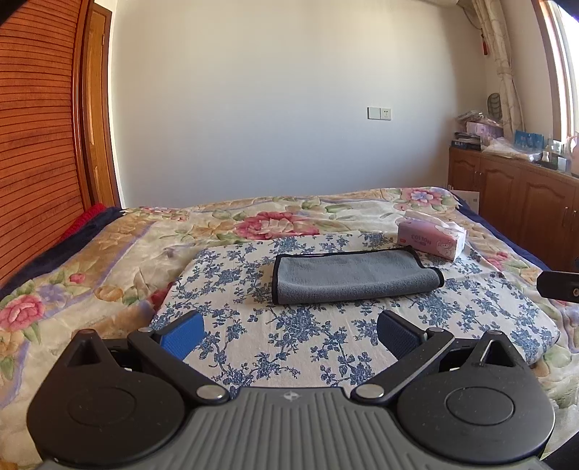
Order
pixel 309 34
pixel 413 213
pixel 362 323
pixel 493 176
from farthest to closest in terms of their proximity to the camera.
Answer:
pixel 309 34
pixel 493 176
pixel 413 213
pixel 362 323

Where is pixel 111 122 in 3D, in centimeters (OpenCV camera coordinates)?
(-137.8, -97.3, 153.5)

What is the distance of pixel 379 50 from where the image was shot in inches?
57.20

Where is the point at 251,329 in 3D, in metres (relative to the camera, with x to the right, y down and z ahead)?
(-0.060, 0.116, 0.381)

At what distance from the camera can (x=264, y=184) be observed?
1.84 meters

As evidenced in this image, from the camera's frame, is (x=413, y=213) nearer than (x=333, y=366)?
No

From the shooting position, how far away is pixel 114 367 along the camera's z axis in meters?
0.06

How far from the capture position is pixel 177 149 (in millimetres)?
1702

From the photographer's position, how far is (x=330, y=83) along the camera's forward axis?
1.56 m

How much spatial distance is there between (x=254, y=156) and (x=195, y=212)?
0.89 metres

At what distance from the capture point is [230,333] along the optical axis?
37.2 cm

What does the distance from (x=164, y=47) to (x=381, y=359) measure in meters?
2.18

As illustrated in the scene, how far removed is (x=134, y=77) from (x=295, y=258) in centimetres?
194.3

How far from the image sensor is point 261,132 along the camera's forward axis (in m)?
1.69

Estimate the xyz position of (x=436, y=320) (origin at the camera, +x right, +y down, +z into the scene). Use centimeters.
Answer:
(22.3, 10.9, 36.3)

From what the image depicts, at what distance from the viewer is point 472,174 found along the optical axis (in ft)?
4.93

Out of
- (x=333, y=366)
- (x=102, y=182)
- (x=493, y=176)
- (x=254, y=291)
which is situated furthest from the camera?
(x=102, y=182)

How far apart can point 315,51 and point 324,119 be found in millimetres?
516

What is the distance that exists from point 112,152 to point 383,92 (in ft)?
6.68

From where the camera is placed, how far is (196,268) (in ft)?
1.89

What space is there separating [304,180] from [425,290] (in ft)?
5.00

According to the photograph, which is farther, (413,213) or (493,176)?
(493,176)

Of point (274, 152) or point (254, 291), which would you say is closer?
point (254, 291)
